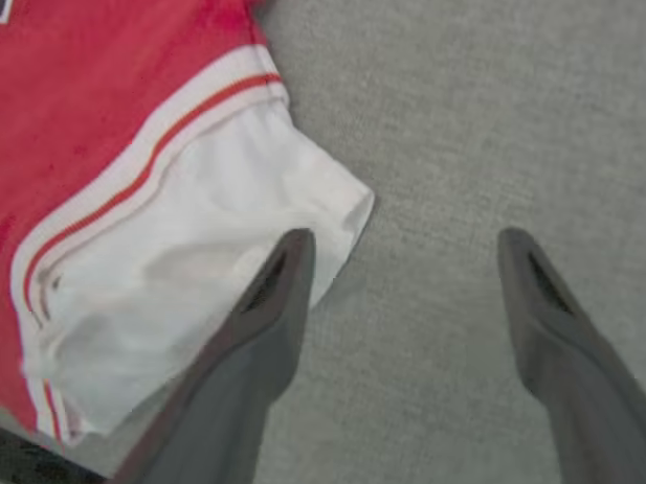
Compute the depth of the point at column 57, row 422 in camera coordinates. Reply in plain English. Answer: It's 19 cm away.
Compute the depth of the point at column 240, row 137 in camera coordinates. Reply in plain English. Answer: It's 17 cm away.
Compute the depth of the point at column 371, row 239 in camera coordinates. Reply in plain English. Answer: It's 16 cm away.
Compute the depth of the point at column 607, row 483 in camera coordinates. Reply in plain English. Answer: It's 6 cm away.
